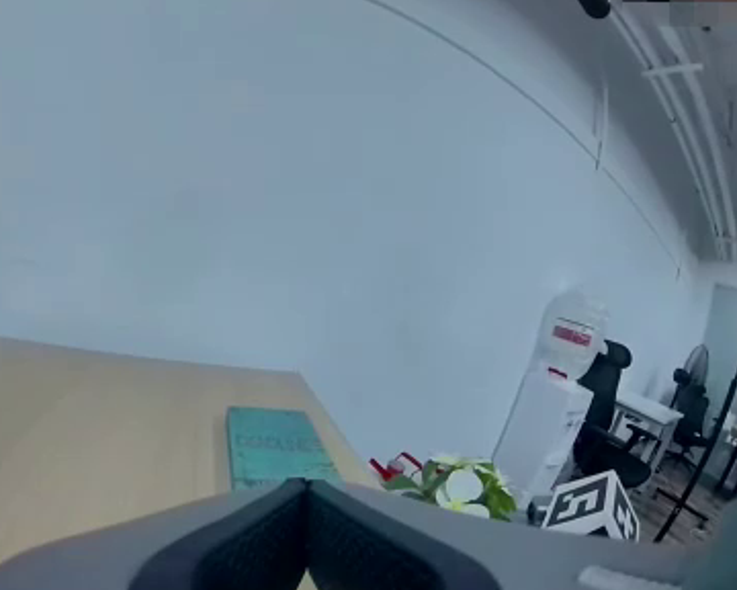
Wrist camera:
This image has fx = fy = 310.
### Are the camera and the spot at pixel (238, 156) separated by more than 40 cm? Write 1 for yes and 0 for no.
1

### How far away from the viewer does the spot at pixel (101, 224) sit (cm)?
~64.4 cm

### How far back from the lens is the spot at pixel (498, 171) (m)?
~1.254 m

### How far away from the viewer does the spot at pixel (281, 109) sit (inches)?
~32.9 in

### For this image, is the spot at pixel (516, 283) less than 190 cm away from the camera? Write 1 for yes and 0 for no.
1

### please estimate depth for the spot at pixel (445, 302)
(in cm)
~121.1 cm

